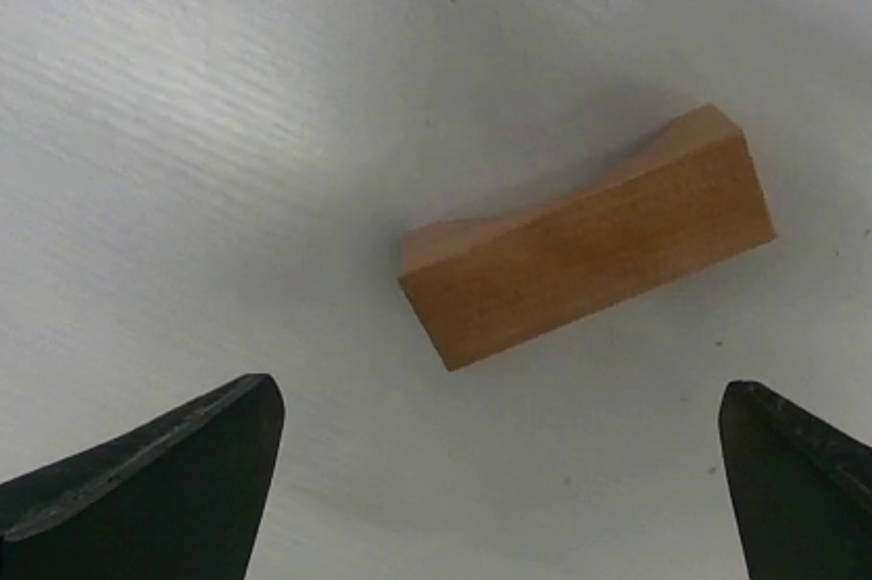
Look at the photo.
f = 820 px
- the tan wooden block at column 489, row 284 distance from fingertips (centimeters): 2.6
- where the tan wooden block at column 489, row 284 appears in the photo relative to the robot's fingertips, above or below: above
